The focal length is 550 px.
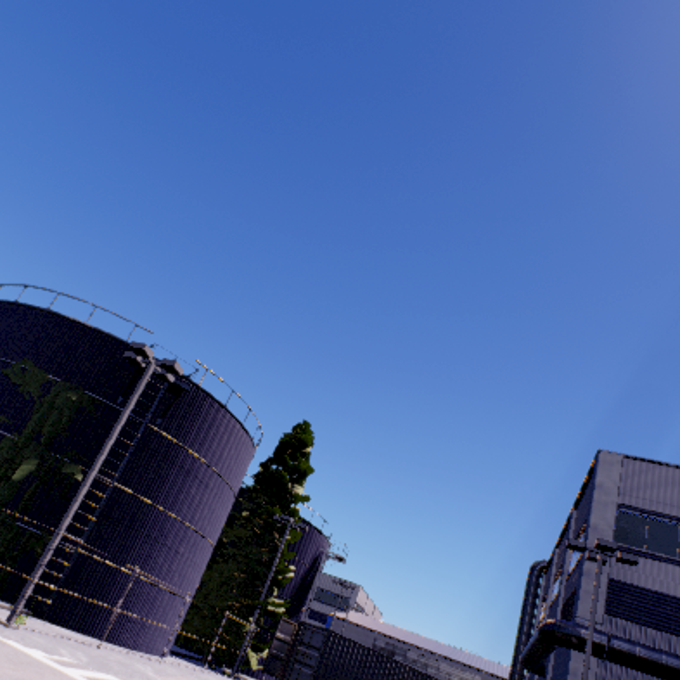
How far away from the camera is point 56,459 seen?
74.1 ft

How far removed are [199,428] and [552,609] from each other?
24.1 m

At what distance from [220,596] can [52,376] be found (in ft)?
62.7

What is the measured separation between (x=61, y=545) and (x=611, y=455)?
2422cm

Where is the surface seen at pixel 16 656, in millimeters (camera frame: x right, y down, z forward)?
(-8077, 7921, 12459)

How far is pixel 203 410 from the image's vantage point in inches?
1081

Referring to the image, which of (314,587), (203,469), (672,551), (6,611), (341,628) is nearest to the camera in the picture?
(6,611)

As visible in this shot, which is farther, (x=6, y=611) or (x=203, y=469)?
(x=203, y=469)

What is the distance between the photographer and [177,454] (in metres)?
26.0

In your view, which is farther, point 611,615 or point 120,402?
point 120,402

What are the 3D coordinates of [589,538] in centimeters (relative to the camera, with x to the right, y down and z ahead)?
(1039, 857, 2363)

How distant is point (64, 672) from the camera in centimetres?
1306

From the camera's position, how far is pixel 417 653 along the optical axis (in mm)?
62778

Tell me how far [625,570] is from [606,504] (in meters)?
2.74

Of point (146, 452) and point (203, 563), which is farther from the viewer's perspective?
point (203, 563)

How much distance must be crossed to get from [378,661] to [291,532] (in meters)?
17.7

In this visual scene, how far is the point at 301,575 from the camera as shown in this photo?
143 ft

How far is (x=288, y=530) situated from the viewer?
35.8 metres

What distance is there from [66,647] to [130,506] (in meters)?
8.01

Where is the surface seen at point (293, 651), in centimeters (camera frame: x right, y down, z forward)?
(-194, 1258, 2099)

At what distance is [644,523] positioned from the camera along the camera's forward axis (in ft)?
78.6

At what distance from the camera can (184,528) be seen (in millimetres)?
26190

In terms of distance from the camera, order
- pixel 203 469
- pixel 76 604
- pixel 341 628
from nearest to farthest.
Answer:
1. pixel 76 604
2. pixel 203 469
3. pixel 341 628
